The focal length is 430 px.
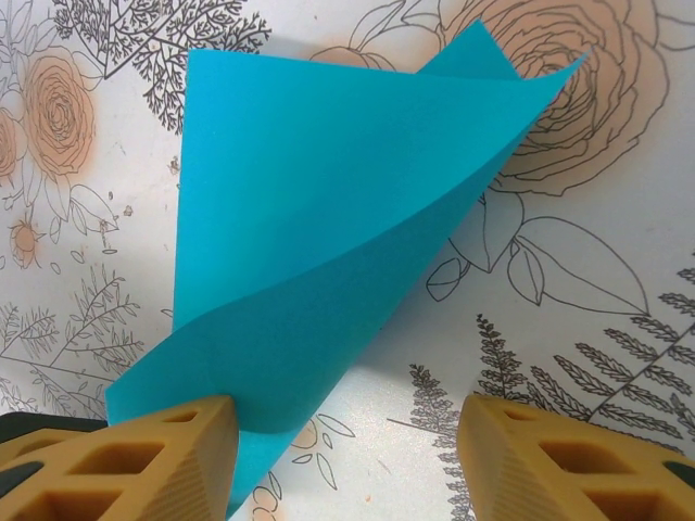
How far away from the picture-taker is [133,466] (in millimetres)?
74

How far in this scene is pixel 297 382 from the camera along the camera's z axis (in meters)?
0.096

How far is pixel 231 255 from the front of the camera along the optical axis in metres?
0.110

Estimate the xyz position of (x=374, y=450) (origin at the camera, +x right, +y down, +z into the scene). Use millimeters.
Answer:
(6, 48, 106)

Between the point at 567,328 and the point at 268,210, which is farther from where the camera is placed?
the point at 268,210

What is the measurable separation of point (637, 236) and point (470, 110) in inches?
1.44

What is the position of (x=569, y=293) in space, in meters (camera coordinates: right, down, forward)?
(0.041, 0.006, 0.080)

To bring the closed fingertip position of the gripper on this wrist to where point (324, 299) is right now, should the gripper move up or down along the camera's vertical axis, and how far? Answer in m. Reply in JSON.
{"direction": "up", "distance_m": 0.026}

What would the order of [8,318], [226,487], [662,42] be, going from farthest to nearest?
[8,318] → [226,487] → [662,42]

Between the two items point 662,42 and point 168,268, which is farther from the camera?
point 168,268

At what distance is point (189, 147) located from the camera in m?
0.110

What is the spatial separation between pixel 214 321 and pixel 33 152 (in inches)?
4.47

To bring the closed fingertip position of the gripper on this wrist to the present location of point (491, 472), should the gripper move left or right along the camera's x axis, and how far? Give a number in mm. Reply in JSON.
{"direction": "right", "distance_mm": 26}

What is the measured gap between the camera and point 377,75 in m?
0.086

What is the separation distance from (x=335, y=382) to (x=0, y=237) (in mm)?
160

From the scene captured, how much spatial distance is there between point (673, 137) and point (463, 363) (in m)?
0.055

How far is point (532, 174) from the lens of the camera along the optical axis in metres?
0.079

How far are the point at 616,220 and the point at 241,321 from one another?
76 millimetres

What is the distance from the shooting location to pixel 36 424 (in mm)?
131

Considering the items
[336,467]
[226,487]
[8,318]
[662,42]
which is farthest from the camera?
[8,318]

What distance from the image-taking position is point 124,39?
12.2 cm

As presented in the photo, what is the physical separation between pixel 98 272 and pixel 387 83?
11.9cm

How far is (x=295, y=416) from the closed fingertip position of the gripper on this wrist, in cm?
1.6

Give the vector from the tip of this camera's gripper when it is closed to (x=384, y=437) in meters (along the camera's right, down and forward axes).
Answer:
(0.008, 0.009, 0.010)

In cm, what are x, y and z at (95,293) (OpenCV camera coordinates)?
(-8.9, 1.2, 14.9)

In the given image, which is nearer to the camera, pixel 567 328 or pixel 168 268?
pixel 567 328

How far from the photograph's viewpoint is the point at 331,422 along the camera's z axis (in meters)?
0.111
